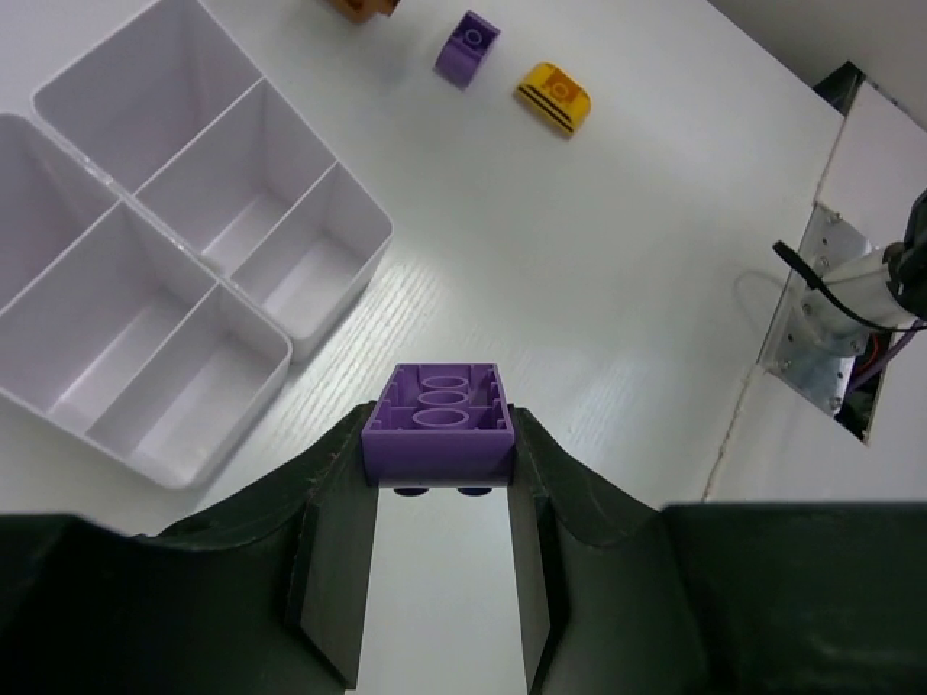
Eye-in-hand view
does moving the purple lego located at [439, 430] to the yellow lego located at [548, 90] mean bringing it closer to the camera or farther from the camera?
farther
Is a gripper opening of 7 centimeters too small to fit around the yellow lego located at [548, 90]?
No.
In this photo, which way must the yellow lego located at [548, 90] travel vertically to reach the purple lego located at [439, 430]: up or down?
down
